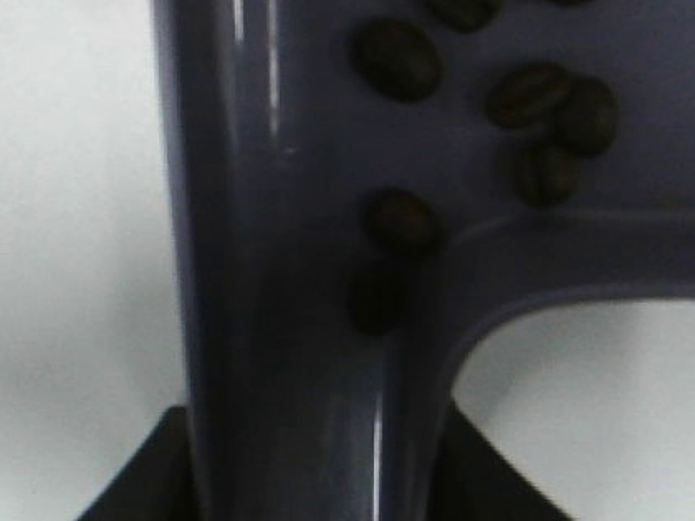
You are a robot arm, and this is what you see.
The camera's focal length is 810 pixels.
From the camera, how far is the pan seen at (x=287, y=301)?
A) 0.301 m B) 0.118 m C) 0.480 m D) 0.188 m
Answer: B
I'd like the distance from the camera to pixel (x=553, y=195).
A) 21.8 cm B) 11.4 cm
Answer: B
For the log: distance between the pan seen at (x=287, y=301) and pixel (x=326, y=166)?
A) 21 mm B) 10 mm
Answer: A
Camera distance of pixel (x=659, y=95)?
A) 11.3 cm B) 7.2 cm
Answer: A
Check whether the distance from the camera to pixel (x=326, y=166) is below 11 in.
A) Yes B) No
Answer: A
